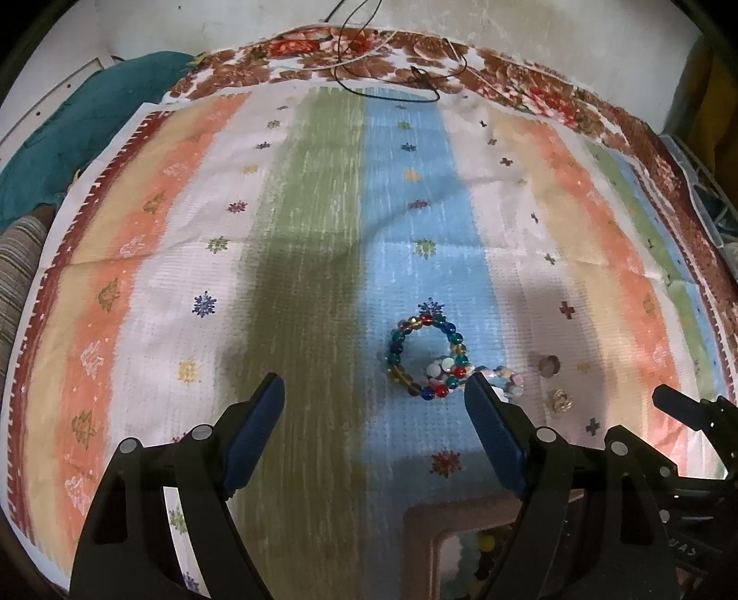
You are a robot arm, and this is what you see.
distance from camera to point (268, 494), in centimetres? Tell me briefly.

Looks like 14.4cm.

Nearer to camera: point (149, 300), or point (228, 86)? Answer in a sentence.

Point (149, 300) is closer.

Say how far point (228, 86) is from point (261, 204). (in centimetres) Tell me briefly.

Around 43.8cm, point to point.

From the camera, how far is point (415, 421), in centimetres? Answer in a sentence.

The camera is 18.0cm from point (415, 421).

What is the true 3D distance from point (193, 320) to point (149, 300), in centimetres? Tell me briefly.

About 5.9cm.

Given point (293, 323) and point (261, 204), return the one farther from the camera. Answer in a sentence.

The farther one is point (261, 204).

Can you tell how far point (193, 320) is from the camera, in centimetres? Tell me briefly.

Approximately 19.6cm.

